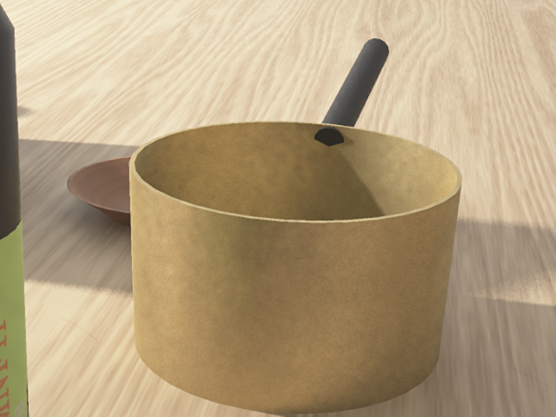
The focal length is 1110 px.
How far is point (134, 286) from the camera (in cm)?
67.0
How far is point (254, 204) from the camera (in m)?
0.779
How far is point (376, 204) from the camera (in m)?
0.760
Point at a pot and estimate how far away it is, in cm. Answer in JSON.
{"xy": [293, 279], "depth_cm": 59.0}
